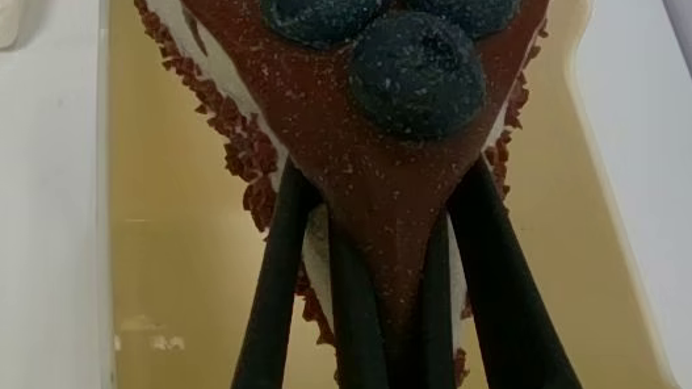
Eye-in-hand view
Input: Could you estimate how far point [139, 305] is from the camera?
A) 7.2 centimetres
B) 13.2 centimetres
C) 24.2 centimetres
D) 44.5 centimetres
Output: C)
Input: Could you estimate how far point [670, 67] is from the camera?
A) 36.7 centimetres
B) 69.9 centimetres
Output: A)
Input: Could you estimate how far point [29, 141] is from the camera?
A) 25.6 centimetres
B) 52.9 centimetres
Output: A)
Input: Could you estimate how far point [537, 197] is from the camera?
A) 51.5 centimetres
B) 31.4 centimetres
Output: B)
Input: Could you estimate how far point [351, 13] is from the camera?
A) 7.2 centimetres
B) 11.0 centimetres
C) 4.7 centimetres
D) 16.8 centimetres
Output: B)
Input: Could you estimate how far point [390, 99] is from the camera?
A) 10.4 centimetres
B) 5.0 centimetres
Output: A)
